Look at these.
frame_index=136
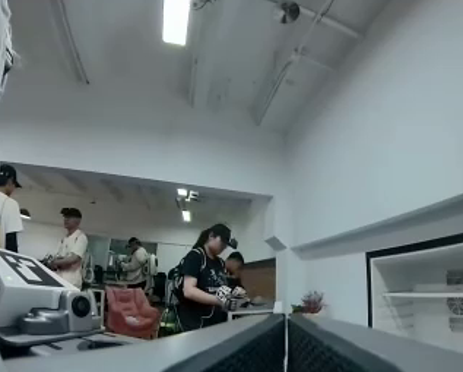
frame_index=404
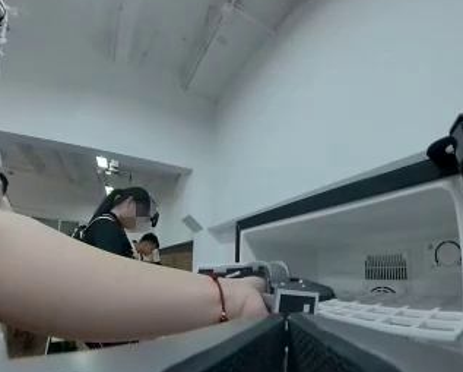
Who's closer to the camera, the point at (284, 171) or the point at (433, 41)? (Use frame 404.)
The point at (433, 41).

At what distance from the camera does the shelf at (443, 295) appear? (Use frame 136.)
0.34 m.

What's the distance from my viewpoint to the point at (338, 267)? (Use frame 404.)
0.43 m.

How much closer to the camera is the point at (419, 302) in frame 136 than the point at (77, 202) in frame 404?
4.19 m.

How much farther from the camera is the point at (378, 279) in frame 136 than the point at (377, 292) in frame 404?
0.23 m.

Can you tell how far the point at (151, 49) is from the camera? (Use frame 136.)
2.42 m.

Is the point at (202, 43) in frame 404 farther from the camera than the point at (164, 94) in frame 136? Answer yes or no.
No.

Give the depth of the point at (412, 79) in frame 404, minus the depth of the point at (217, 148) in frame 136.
-2.24 m.

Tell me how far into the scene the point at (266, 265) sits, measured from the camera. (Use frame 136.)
3.20 m.

